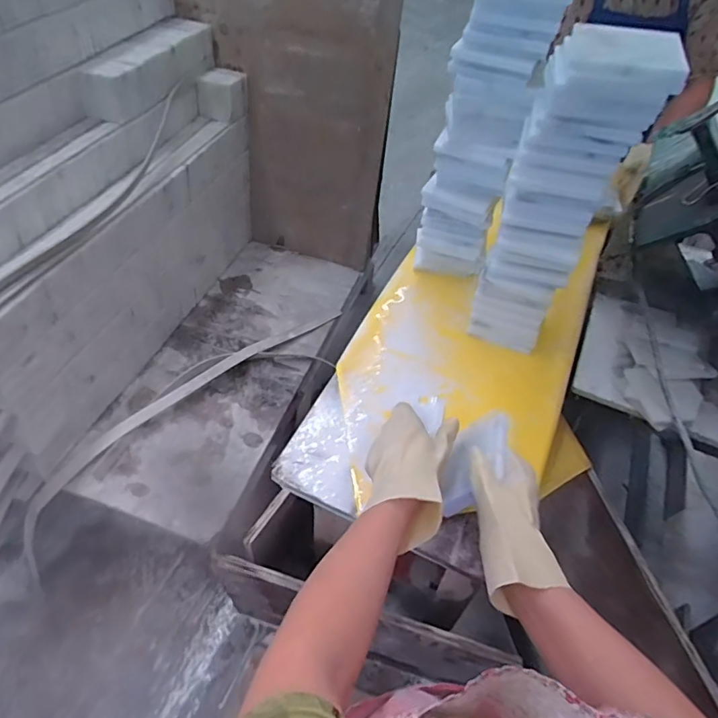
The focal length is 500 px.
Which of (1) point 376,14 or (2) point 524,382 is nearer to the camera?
(2) point 524,382

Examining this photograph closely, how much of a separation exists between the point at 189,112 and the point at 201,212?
0.936 ft

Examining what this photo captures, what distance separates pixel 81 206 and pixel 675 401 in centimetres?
123.7

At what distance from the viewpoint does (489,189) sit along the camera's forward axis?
2.264ft

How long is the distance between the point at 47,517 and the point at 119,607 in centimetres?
33.2

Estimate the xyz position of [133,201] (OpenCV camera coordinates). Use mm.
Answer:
(-516, -360, 1140)

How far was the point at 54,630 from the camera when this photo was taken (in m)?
1.193

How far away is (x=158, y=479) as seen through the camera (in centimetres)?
118.3

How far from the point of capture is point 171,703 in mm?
1121

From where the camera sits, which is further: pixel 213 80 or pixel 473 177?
pixel 213 80

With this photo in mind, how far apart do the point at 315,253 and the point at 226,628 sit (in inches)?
44.84

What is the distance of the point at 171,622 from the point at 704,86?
1610 millimetres

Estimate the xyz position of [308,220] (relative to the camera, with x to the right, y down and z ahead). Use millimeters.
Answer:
(-164, -456, 1636)

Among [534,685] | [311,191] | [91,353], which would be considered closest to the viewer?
[534,685]

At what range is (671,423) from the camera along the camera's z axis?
75.7 cm

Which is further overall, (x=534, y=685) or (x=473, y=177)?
(x=473, y=177)

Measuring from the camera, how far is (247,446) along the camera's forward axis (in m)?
1.234

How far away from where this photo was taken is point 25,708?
112.3 cm

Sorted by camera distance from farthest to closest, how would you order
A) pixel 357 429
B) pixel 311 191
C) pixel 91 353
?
1. pixel 311 191
2. pixel 91 353
3. pixel 357 429

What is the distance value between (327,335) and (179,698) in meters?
0.969

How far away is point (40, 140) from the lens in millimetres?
1096

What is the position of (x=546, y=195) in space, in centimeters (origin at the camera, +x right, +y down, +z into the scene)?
(21.6, -18.8, 57.2)

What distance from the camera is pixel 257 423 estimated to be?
4.187 feet
